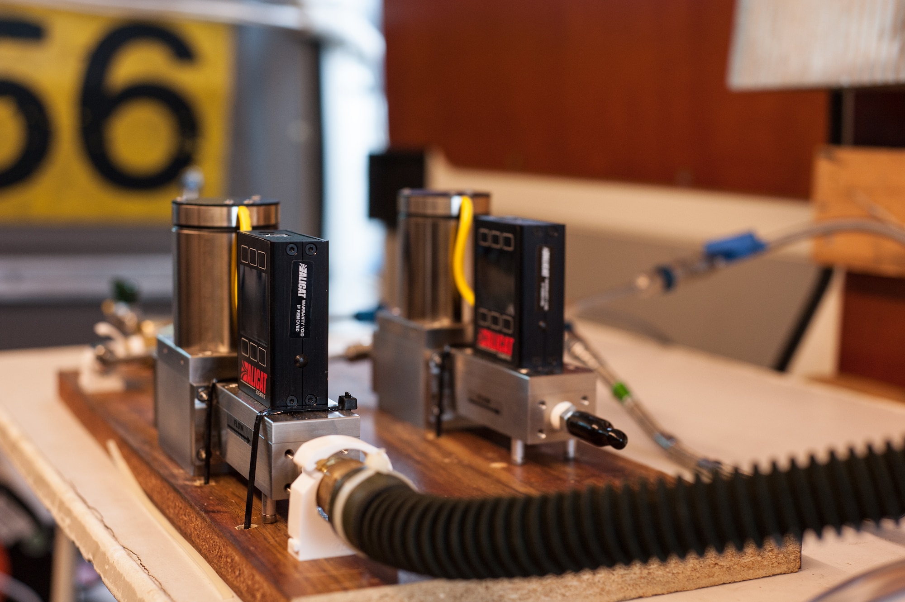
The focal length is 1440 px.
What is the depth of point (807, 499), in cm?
67.5
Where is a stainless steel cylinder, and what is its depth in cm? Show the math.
Location: (209, 267)
Opposite edges: (194, 351), (221, 199)
Apparent size = √((221 − 194)² + (351 − 199)²) = 154 px
True size ≈ 9.9 cm
Depth = focal length × true size / apparent size = 1440 × 9.9 / 154 = 92.6 cm
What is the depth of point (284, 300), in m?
0.815
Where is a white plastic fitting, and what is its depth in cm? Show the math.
Location: (306, 494)
Opposite edges: (298, 560), (343, 435)
Apparent size = √((343 − 298)² + (560 − 435)²) = 133 px
True size ≈ 7.1 cm
Depth = focal length × true size / apparent size = 1440 × 7.1 / 133 = 76.9 cm
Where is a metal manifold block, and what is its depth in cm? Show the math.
Location: (520, 400)
Opposite edges: (455, 385), (594, 414)
Apparent size = √((594 − 455)² + (414 − 385)²) = 142 px
True size ≈ 9.1 cm
Depth = focal length × true size / apparent size = 1440 × 9.1 / 142 = 92.3 cm
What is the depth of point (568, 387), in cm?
91.4
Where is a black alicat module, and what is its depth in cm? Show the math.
Location: (281, 318)
Opposite edges: (278, 231), (287, 409)
Apparent size = √((287 − 278)² + (409 − 231)²) = 178 px
True size ≈ 10.1 cm
Depth = focal length × true size / apparent size = 1440 × 10.1 / 178 = 81.7 cm
